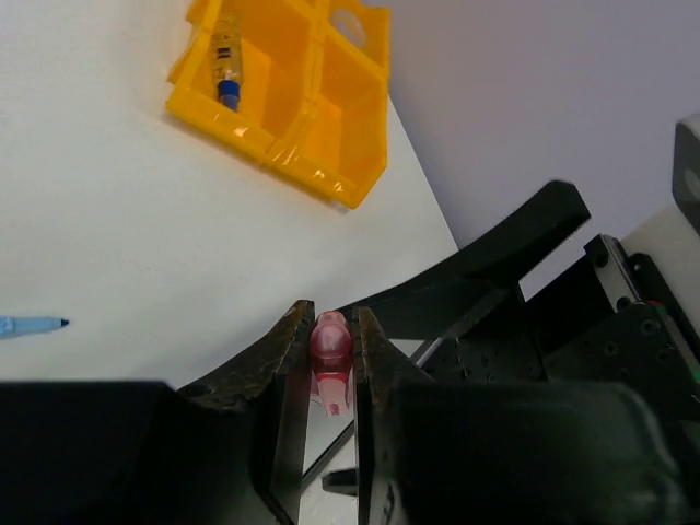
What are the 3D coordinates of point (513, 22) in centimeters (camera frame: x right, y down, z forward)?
(23.3, -34.8, 60.6)

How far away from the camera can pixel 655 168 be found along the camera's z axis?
1.880ft

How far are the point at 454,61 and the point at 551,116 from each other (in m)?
0.17

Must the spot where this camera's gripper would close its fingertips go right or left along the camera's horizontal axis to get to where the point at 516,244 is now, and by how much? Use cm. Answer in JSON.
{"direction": "right", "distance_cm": 7.3}

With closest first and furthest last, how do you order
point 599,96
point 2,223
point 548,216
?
point 548,216
point 2,223
point 599,96

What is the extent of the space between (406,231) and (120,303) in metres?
0.41

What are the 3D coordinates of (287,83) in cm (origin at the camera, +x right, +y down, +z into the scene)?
(-7.0, -20.4, 47.6)

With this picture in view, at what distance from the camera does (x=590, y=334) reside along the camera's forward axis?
0.512ft

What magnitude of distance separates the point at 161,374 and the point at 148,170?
0.18 metres

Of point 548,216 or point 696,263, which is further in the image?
point 548,216

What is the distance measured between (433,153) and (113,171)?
0.53m

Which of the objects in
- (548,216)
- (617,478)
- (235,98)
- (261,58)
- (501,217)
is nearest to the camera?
(617,478)

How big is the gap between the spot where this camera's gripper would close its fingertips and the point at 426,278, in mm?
57

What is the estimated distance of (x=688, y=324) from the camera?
139 millimetres

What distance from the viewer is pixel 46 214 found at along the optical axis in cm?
31.4

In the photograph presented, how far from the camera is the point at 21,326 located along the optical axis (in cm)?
27.4

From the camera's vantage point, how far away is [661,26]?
0.52 metres

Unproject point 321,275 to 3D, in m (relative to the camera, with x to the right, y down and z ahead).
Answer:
(-0.034, 0.010, 0.498)

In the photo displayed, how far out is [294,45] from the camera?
49.6cm

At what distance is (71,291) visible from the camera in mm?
314

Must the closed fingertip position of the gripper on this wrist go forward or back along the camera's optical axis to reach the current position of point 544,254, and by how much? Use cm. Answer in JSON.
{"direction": "forward", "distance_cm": 2.5}

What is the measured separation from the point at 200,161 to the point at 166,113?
53 millimetres

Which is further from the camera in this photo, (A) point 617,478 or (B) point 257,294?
(B) point 257,294

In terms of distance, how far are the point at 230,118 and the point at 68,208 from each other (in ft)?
0.53

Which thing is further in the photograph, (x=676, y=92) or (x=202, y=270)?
(x=676, y=92)

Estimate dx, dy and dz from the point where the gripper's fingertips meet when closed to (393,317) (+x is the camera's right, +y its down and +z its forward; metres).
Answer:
(0.026, 0.007, 0.051)

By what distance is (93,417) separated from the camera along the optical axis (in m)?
0.03
